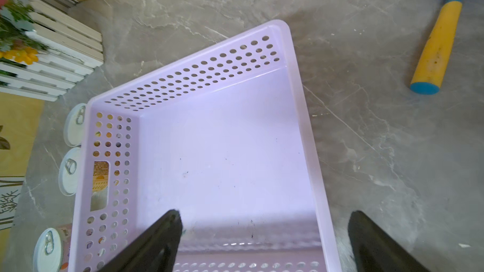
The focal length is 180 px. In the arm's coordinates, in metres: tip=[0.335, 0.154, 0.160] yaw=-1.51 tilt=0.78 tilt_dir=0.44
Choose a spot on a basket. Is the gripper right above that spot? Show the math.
Basket: pixel (200, 134)
Going straight down, the gripper lands at: (302, 188)
Offset right in the image ≈ -0.167 m
Offset up in the image ≈ 0.073 m
Image right, in the arm's axes = (cos(yaw), sin(yaw)) = (cos(-1.51), sin(-1.51)) = (0.061, -0.998)
Image up, in the arm's axes = (-sin(yaw), cos(yaw)) = (0.998, 0.061)
Move = offset right · image right + offset up · image up = -0.167 · (0.061, -0.998) + 0.073 · (0.998, 0.061) = (0.063, 0.171) m
Target = tip + move = (0.335, 0.154) + (0.063, 0.171) = (0.398, 0.325) m
Length of the move = √(0.063² + 0.171²) = 0.182 m
Lined up (within 0.02 m)? 0.182 ≥ 0.02, so no
